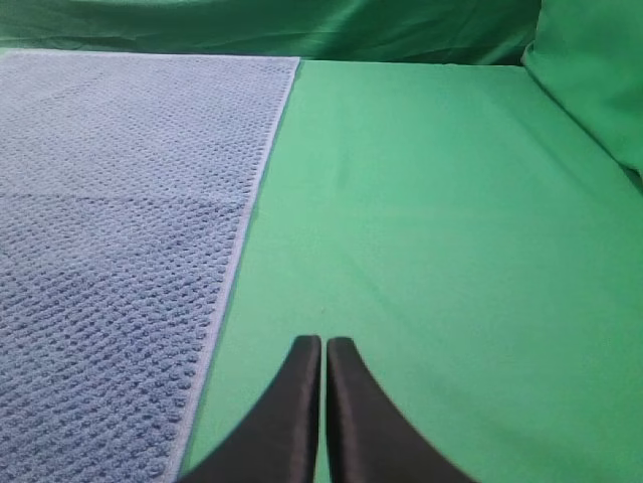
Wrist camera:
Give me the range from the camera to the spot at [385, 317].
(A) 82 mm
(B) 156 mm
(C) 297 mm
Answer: (C)
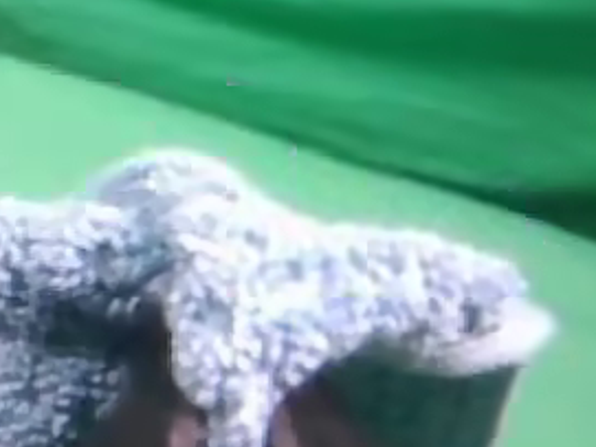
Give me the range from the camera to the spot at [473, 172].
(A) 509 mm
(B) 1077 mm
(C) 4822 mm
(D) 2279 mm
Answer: (A)
